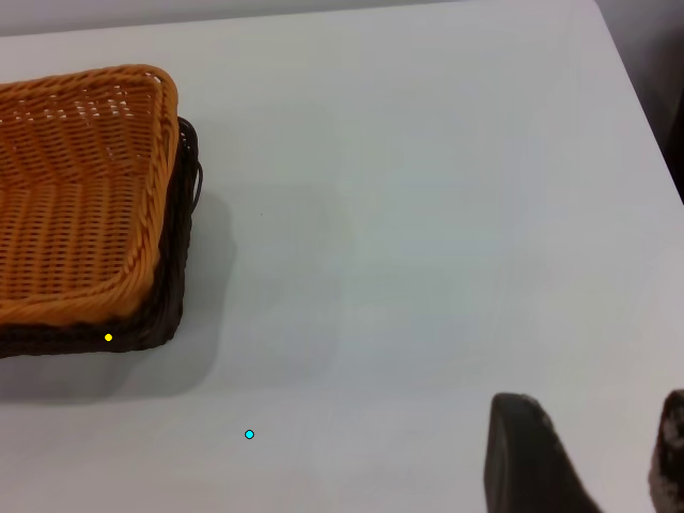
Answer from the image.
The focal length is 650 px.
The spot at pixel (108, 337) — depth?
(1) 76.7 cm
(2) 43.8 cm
2

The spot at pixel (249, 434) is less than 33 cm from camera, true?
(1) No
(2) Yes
1

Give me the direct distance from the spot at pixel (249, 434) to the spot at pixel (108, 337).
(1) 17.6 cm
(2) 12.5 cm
2

